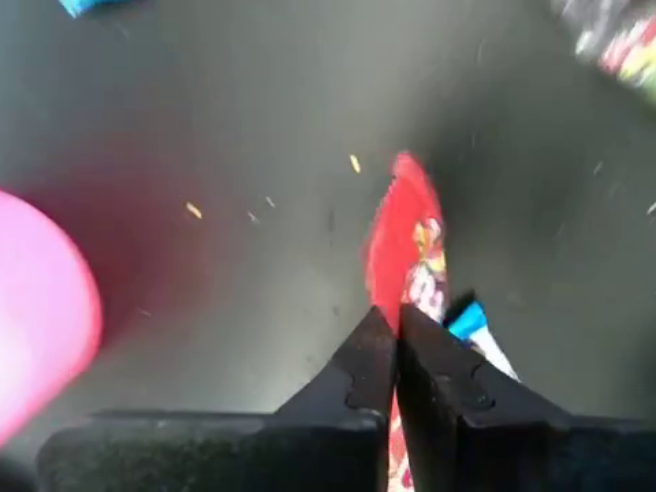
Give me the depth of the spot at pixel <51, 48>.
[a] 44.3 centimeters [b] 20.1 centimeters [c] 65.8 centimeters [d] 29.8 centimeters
[b]

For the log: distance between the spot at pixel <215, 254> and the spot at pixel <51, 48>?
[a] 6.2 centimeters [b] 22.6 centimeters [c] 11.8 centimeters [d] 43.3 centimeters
[c]

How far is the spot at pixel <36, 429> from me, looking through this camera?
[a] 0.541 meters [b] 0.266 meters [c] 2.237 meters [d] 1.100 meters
[b]

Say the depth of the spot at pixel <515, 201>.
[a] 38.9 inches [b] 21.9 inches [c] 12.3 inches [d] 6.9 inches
[d]

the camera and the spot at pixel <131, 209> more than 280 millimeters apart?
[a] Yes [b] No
[b]

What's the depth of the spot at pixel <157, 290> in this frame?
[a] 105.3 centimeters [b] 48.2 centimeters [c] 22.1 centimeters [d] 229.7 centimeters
[c]

